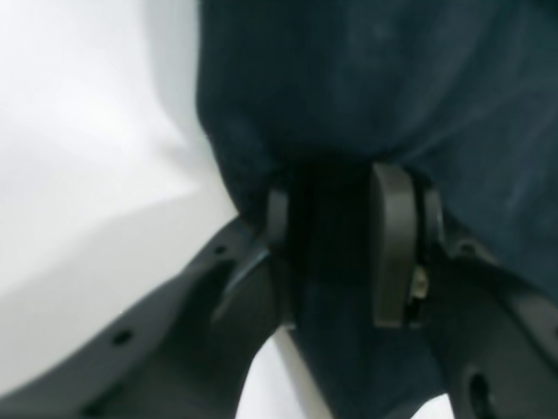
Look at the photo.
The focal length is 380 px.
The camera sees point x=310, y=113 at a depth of 107 mm.
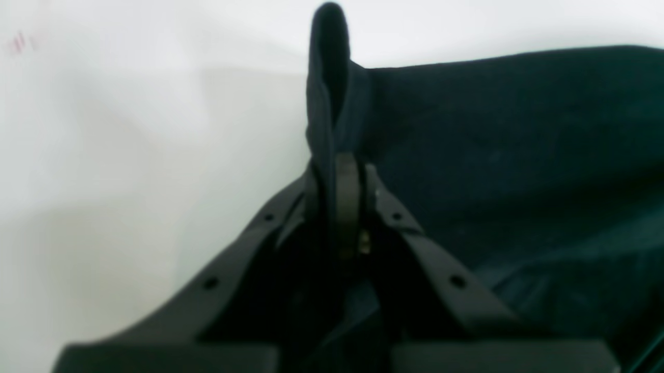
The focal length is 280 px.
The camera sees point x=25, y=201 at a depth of 141 mm.
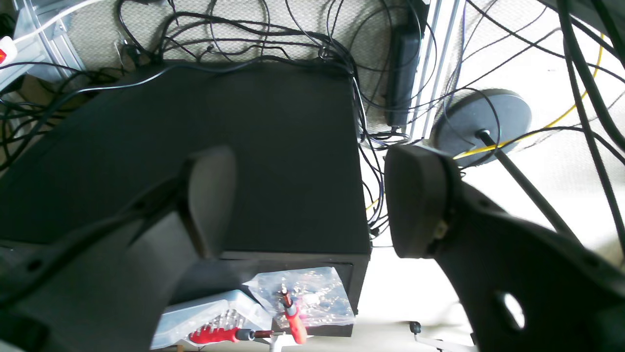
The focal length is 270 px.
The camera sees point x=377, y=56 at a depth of 441 mm.
